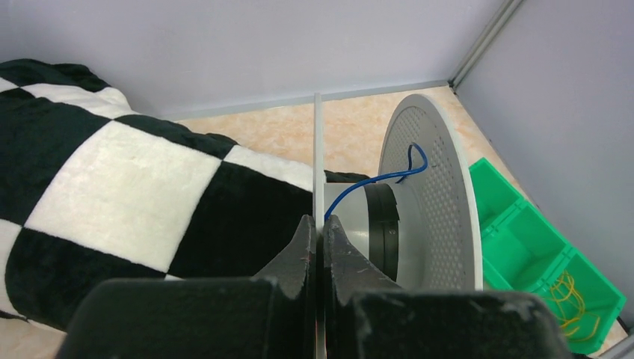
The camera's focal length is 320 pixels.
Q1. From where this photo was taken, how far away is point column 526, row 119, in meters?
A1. It's 0.810m away.

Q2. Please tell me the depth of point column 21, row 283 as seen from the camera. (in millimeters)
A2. That's 342mm.

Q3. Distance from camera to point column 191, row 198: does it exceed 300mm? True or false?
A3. true

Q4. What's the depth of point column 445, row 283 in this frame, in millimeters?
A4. 151mm from the camera.

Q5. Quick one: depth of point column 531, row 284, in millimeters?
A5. 576mm or so.

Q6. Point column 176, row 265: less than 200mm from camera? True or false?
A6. false

